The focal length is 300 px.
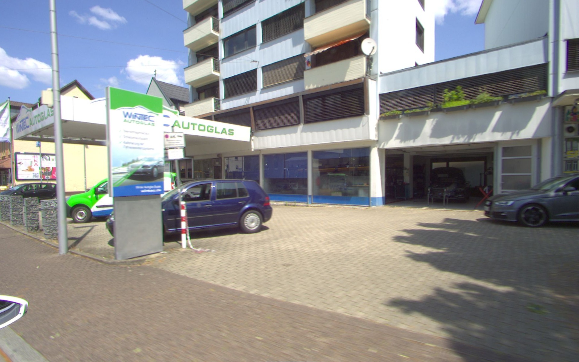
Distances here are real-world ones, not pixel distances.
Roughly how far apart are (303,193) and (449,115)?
26.1 feet

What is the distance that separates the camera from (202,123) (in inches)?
580

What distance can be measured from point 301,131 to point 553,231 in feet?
35.8

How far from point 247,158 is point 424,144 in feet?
35.9

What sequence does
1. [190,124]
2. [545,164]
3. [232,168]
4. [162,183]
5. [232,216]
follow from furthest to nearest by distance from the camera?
1. [232,168]
2. [190,124]
3. [545,164]
4. [232,216]
5. [162,183]

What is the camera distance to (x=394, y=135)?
13389 millimetres

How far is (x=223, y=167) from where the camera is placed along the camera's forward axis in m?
20.8

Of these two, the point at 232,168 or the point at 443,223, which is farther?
the point at 232,168

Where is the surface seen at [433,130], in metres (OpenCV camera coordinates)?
(6.01, -2.25, 12.37)

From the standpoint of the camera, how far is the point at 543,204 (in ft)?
25.7

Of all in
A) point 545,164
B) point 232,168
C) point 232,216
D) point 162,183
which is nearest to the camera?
point 162,183

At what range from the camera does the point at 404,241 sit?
6.53 m

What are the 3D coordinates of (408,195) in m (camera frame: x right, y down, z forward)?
(7.14, 0.52, 17.82)

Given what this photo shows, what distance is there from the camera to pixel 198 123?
14.6m

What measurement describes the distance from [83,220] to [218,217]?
22.1 ft

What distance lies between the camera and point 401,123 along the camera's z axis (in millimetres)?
13213

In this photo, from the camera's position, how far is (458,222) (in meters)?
9.15

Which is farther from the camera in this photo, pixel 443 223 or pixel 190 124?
pixel 190 124

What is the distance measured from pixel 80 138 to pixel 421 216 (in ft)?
59.9

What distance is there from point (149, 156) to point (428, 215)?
9.61 meters

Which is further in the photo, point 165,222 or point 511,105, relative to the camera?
point 511,105

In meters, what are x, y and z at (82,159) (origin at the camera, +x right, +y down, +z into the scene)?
(-25.05, -3.20, 35.75)

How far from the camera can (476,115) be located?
11.4 m
